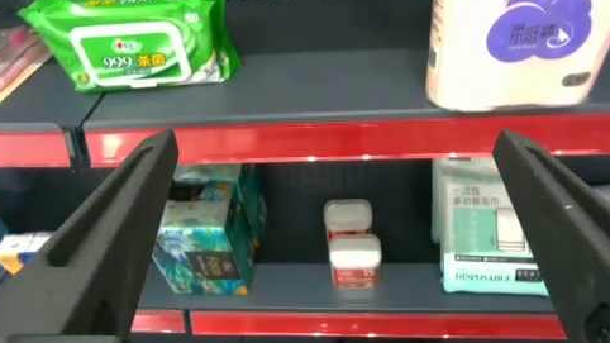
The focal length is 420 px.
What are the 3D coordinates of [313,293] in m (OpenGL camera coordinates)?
(0.015, -0.206, -0.711)

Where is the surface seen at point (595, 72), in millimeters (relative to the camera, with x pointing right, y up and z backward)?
(267, 91, -375)

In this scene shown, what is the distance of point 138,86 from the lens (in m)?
0.47

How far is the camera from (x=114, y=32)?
424mm

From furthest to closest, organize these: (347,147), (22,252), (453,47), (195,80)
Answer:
1. (22,252)
2. (195,80)
3. (347,147)
4. (453,47)

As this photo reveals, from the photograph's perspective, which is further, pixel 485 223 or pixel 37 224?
pixel 37 224

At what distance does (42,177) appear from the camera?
881mm

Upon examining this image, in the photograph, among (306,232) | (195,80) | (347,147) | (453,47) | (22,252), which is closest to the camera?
(453,47)

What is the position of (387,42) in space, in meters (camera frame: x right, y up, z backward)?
(0.105, 0.162, -0.515)

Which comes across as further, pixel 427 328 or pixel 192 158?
pixel 427 328

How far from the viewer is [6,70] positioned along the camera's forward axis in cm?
51.6

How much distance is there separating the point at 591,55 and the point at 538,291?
0.45 m

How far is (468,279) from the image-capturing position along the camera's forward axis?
68.3 cm

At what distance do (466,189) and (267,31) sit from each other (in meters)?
0.42

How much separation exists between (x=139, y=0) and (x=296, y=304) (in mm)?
506

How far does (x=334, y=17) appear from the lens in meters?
0.58

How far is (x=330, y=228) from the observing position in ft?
2.38

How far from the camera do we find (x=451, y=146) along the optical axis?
412 mm

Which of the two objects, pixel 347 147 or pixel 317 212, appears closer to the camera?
pixel 347 147

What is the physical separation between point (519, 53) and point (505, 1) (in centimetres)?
5.0

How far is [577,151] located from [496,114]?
9.1cm

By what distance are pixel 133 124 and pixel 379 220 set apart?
0.52 meters

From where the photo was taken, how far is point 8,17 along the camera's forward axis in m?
0.66
